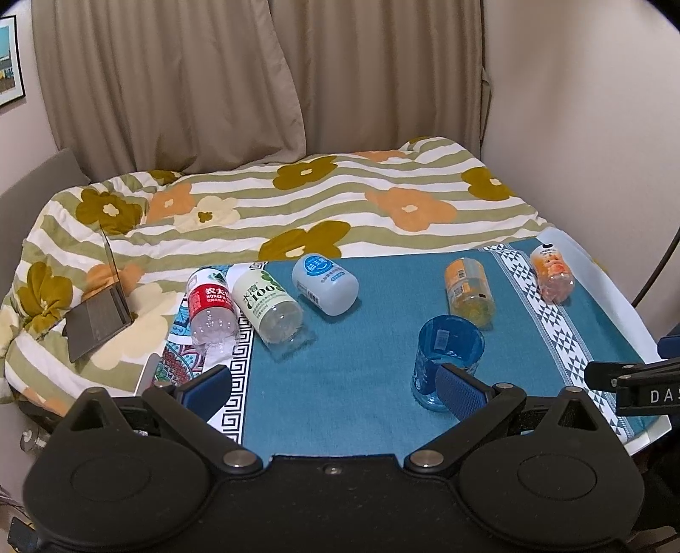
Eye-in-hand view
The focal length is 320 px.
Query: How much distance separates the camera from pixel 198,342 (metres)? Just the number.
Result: 0.375
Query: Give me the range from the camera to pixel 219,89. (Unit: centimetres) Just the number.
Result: 122.3
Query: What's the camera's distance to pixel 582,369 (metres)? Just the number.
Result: 0.325
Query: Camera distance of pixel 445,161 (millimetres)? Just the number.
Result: 1170
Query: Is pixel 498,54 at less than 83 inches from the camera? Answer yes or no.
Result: yes
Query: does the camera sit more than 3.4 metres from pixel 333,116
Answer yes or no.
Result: no
